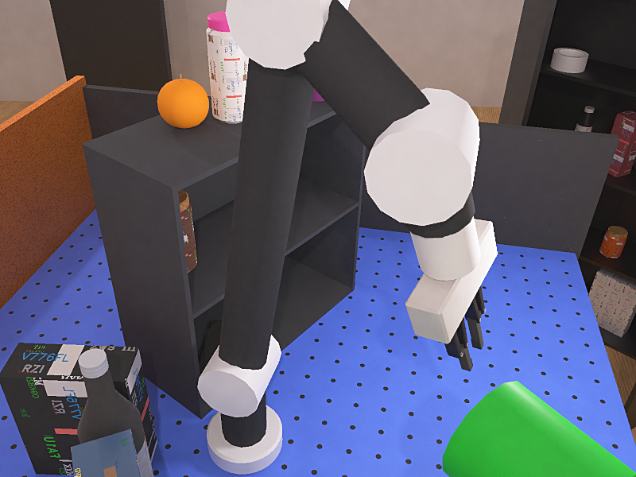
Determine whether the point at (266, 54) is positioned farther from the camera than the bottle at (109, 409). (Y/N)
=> N
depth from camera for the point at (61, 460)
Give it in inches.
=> 34.0 in
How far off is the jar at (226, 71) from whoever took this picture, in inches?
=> 33.2 in
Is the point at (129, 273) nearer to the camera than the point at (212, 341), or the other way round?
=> the point at (129, 273)
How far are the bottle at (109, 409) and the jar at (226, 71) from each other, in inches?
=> 18.8 in
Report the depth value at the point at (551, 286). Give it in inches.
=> 50.9 in
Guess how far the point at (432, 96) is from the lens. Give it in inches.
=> 20.6 in
